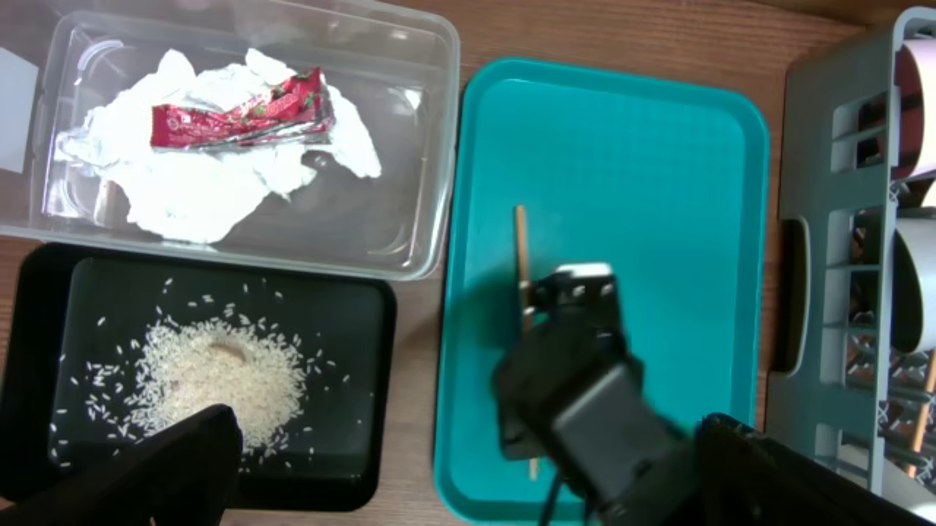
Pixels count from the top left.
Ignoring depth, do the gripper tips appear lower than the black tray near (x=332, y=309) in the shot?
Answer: yes
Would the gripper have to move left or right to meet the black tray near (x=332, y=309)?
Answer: left
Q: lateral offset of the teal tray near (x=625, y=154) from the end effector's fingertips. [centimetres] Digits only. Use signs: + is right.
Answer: 14.8
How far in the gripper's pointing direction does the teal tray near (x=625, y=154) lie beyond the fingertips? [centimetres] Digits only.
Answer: 38.5
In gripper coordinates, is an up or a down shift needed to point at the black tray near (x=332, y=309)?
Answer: down
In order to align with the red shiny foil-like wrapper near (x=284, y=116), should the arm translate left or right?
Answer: left
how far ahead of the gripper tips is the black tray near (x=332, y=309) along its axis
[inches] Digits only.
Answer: 10.9
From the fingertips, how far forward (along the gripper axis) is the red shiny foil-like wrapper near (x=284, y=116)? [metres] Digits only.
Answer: 0.304
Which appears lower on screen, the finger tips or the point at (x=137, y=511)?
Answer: the point at (x=137, y=511)
